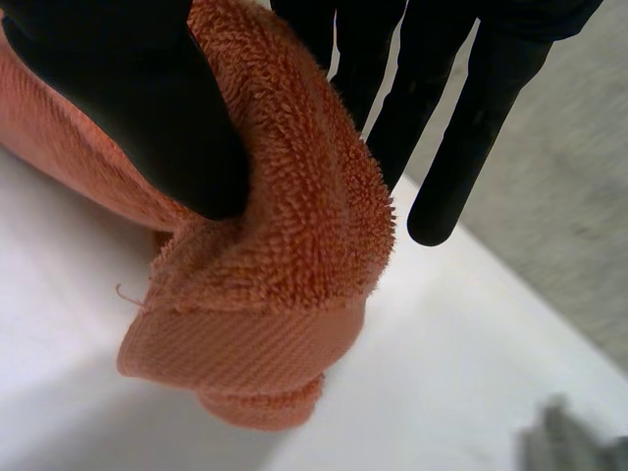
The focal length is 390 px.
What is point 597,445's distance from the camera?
0.30m

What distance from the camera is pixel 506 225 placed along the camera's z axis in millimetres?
576

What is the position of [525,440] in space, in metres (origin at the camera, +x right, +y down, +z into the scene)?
(0.154, 0.149, 0.275)

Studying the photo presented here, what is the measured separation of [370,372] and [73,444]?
0.577ft

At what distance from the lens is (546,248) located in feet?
1.82

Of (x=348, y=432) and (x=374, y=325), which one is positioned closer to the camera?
(x=348, y=432)

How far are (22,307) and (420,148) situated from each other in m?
0.57

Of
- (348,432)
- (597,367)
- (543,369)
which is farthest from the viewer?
(597,367)

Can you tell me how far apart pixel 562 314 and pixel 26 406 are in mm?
634

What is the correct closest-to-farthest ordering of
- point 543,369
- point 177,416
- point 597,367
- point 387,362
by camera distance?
point 177,416
point 387,362
point 543,369
point 597,367

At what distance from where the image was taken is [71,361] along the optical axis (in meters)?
0.17

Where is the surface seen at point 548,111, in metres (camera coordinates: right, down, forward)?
(0.320, -0.163, 0.516)

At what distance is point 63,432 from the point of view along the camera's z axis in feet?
0.48

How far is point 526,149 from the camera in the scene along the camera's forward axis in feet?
1.77

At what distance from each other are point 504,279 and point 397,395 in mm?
359

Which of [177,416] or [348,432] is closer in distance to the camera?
[177,416]

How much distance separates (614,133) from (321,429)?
1.716 ft

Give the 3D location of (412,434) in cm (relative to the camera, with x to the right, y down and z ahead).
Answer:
(6.4, 12.6, 24.0)

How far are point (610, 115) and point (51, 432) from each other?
62.5 centimetres

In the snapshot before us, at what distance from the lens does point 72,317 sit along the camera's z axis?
0.18 meters

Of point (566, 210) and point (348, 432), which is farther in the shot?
point (566, 210)

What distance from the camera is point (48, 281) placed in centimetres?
18.4

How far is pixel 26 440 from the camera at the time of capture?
14.0cm
